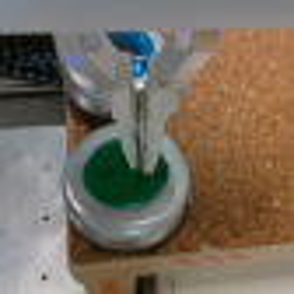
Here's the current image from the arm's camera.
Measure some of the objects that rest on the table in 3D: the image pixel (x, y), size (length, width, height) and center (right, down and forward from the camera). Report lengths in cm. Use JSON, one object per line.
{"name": "round silver tin", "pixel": [113, 229], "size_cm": [6.5, 6.0, 3.8], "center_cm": [-1.1, 2.6, 20.3]}

